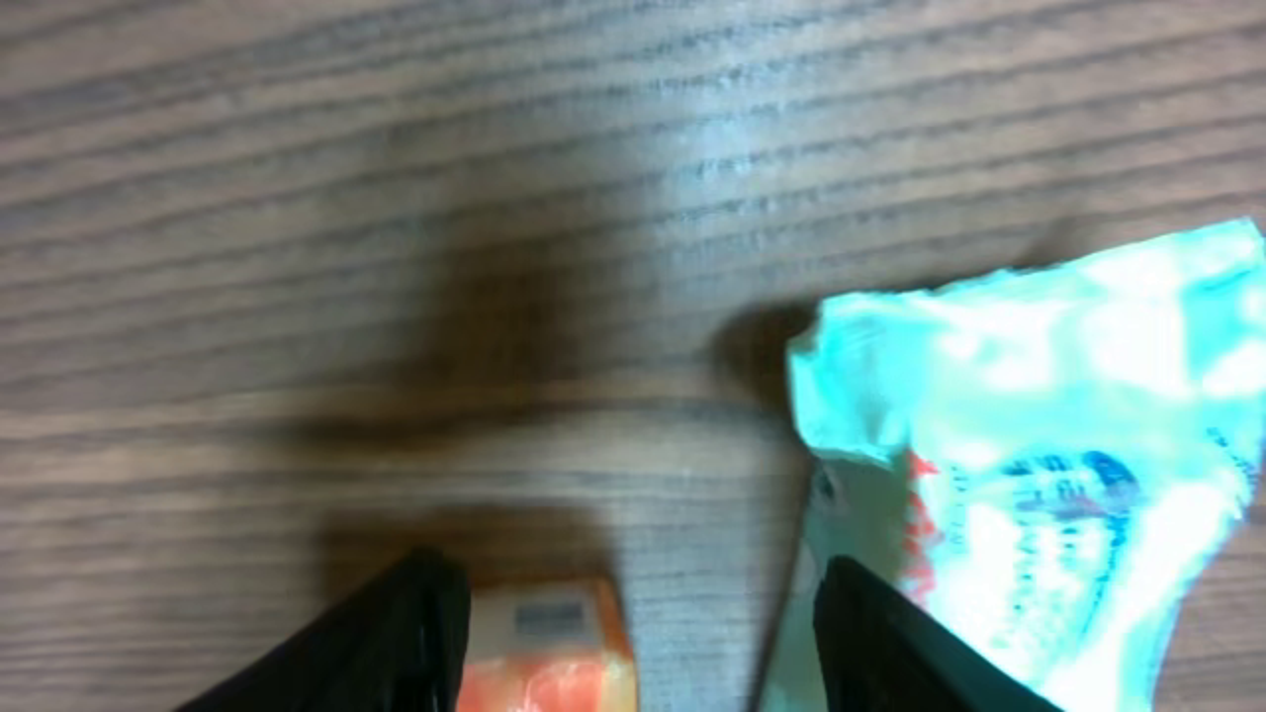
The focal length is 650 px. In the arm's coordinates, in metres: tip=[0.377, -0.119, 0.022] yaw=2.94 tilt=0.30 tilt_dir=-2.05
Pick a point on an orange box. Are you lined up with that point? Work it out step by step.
Orange box: at (544, 643)
Going straight down, the gripper lands at: (617, 511)
Offset right in the image ≈ -0.013 m
Offset up in the image ≈ -0.015 m
Image right, in the arm's axes = (cos(yaw), sin(yaw)) = (cos(2.94), sin(2.94)) = (-0.980, 0.200)
Image up, in the arm's axes = (-sin(yaw), cos(yaw)) = (-0.200, -0.980)
Move = offset right × image right + offset up × image up = -0.013 × (-0.980, 0.200) + (-0.015) × (-0.200, -0.980) = (0.016, 0.012) m
Goal = tip + move = (0.377, -0.119) + (0.016, 0.012) = (0.393, -0.107) m
Distance to move = √(0.016² + 0.012²) = 0.02000 m
Lined up (within 0.02 m)? 0.02000 ≥ 0.02, so no
